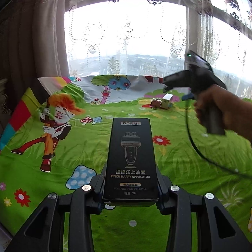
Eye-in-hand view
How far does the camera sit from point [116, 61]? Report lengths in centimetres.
51.2cm

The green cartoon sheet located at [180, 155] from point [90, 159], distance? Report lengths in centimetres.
16.9cm

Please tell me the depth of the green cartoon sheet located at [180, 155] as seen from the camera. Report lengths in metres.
0.208m

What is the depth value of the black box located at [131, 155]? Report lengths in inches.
3.8in

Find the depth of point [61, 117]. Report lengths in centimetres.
31.6cm

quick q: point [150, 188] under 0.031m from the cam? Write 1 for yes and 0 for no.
0

